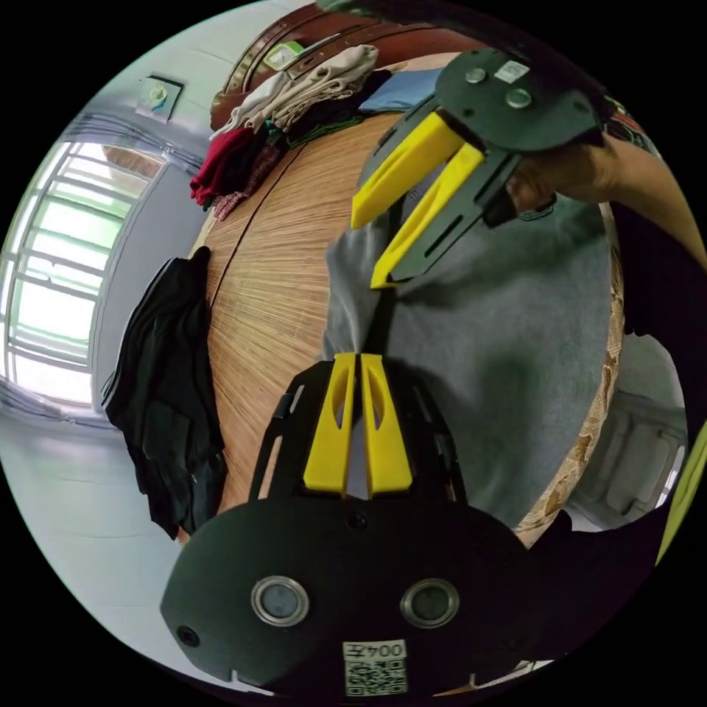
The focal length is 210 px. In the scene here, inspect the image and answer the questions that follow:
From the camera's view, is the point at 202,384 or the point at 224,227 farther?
the point at 224,227

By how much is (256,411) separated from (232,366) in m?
0.189

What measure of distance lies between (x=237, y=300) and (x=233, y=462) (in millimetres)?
501

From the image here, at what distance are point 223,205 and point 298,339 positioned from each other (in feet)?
3.872

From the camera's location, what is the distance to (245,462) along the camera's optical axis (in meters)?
0.457

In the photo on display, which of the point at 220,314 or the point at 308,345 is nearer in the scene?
the point at 308,345

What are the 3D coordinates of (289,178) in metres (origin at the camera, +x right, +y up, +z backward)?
(-0.263, 0.718, -0.612)

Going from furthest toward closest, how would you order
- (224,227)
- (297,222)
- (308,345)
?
(224,227)
(297,222)
(308,345)

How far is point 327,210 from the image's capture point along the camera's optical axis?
0.441 meters

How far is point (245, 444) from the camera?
46.6cm

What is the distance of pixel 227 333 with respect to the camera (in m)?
0.603

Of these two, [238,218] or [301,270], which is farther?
[238,218]

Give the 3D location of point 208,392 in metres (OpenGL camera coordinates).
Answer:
(-0.496, -0.110, -0.589)

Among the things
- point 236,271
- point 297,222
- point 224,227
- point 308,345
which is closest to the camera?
point 308,345

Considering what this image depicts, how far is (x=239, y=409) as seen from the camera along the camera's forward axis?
0.499 metres

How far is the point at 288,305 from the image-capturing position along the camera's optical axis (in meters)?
0.447

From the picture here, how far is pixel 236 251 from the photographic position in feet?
2.294

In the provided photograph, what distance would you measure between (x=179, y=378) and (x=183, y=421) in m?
0.159

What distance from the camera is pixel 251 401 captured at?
18.59 inches

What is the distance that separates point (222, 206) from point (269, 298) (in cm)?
101.4

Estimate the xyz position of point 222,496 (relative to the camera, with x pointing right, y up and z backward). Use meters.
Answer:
(-0.438, -0.446, -0.513)

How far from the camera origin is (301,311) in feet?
1.374

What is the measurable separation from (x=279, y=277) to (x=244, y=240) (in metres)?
0.404
